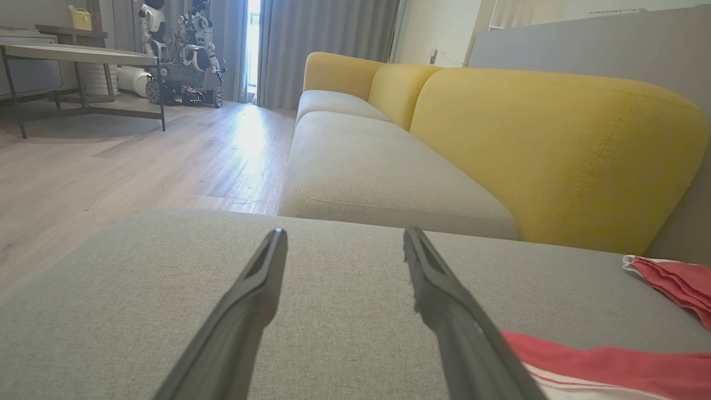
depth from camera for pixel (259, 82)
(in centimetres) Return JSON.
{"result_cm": 341.9}
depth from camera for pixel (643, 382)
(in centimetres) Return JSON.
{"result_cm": 23.2}
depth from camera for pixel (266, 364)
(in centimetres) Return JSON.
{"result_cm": 21.5}
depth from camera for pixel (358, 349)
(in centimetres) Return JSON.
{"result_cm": 24.1}
